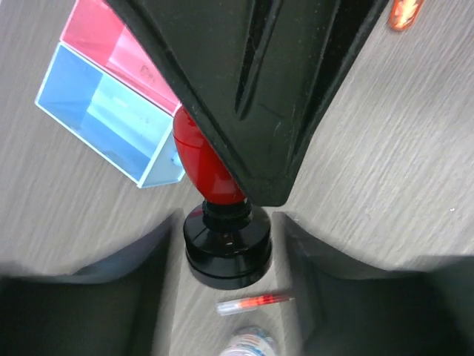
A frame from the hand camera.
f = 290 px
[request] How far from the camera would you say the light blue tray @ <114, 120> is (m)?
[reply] 0.370 m.
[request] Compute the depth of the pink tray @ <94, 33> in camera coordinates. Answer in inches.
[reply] 13.1 in.
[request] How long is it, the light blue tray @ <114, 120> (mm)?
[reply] 183 mm.
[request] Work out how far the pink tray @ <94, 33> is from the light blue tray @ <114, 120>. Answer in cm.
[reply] 10.1 cm.
